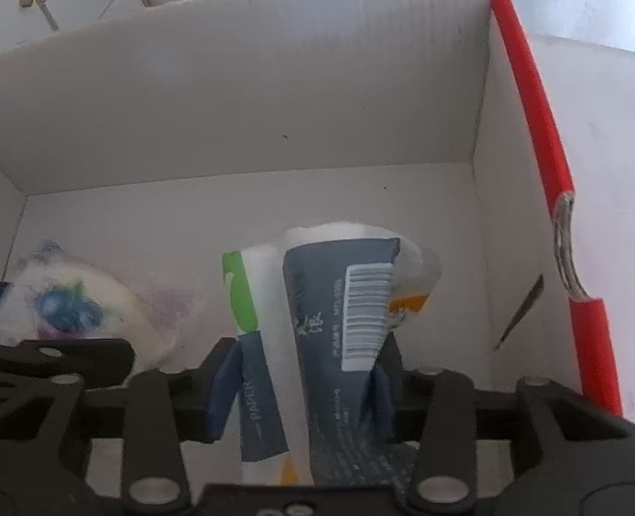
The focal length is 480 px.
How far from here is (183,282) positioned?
0.767ft

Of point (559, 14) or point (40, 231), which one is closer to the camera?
point (40, 231)

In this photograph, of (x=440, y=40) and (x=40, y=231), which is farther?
(x=40, y=231)

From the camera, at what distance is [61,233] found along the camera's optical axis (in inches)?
10.22

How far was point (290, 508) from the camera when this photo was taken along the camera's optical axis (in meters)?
0.06

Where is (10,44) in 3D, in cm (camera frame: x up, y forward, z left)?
(33.0, 60.1, 48.1)

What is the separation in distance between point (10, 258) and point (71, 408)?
23.2cm

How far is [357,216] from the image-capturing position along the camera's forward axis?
0.779 feet

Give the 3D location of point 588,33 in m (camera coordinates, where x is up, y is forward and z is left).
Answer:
(0.497, 0.894, -0.618)

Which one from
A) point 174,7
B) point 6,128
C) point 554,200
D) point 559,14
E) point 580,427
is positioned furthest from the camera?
point 559,14

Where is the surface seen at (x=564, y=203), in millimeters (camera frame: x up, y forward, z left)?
(13, 112, -63)

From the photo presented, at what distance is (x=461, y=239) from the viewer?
0.23 metres

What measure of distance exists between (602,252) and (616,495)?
193 mm

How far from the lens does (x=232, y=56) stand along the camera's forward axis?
0.19m

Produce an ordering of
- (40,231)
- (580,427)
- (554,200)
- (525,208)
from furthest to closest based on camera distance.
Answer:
(40,231) → (525,208) → (554,200) → (580,427)

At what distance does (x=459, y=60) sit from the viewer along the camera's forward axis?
18.1 cm

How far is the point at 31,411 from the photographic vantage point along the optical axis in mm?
76

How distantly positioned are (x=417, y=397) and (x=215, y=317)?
0.470 feet

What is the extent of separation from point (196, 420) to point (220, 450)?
11.2 cm

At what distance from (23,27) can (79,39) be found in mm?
645

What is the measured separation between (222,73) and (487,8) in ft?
0.37

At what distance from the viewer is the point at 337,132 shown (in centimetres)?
22.7

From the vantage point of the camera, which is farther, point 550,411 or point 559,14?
point 559,14
